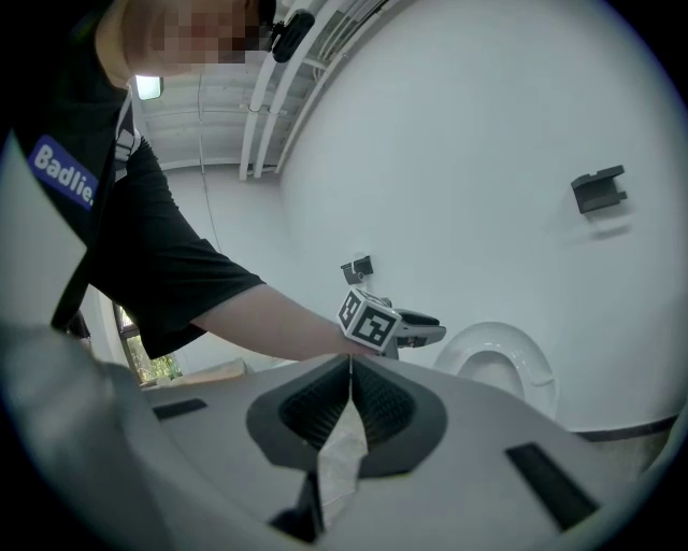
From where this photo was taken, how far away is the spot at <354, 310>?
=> 243mm.
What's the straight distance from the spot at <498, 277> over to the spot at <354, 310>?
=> 578mm.
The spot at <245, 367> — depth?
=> 1163mm.
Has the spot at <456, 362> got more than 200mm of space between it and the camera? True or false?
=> True.
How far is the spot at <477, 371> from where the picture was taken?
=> 310mm.
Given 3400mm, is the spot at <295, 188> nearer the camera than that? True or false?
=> True.
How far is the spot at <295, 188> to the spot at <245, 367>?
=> 1738mm.
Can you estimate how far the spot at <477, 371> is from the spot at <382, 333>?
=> 332mm.
